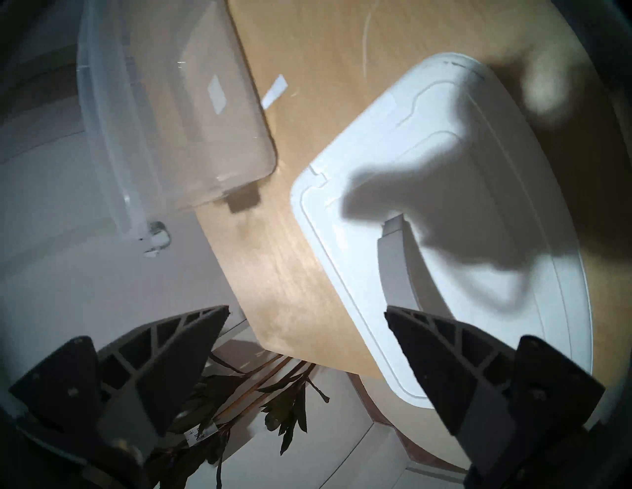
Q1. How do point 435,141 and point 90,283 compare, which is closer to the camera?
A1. Point 435,141.

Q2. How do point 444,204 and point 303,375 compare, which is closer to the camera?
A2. Point 444,204.

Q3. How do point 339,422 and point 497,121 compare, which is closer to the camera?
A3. Point 497,121.

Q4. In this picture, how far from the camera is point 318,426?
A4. 147.5 cm.

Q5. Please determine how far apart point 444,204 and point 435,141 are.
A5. 4.4 cm.

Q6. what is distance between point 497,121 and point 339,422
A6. 198.9 cm.

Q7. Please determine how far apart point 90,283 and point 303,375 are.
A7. 113.3 cm.

